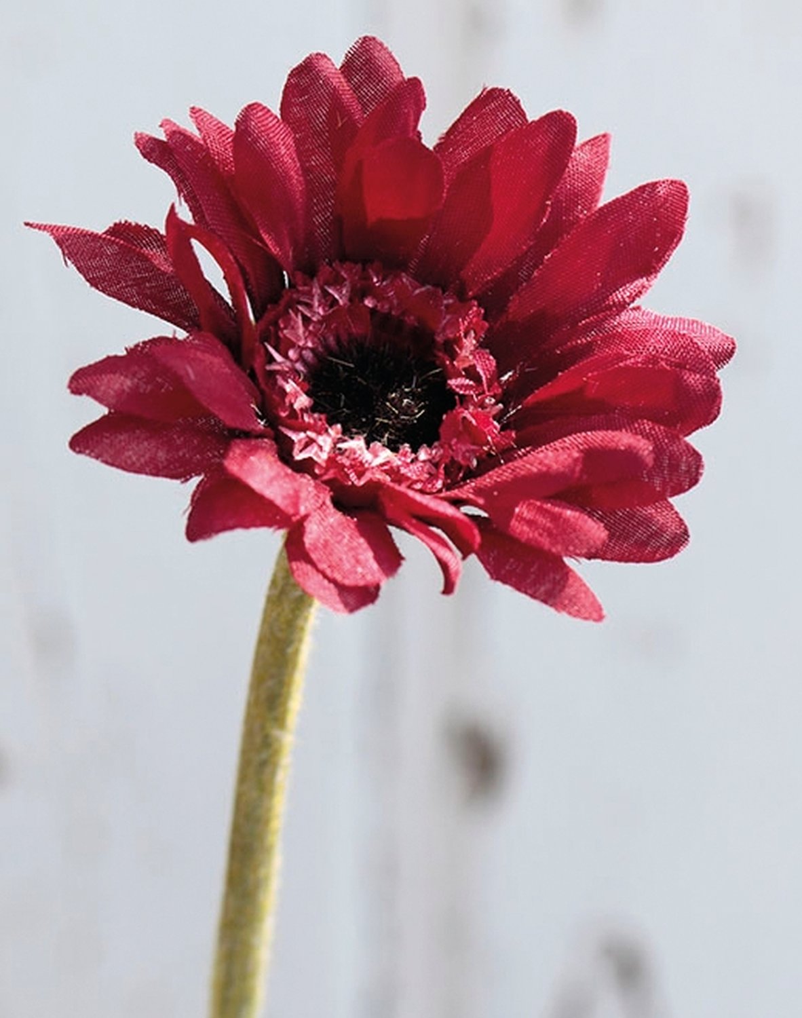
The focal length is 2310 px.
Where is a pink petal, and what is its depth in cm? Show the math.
Location: (319, 138)
Edges: (317, 53), (323, 258)
Apparent size = sqrt((323 - 317)^2 + (258 - 53)^2) = 205 px
Physical size: about 2.9 cm
Depth = focal length * physical size / apparent size = 2310 * 2.9 / 205 = 32.7 cm
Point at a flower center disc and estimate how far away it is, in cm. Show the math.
Location: (383, 386)
Edges: (319, 360), (447, 411)
Apparent size = sqrt((447 - 319)^2 + (411 - 360)^2) = 138 px
Physical size: about 2.1 cm
Depth = focal length * physical size / apparent size = 2310 * 2.1 / 138 = 35.2 cm
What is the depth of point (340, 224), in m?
0.345
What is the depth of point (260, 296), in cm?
34.4
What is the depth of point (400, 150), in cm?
32.0
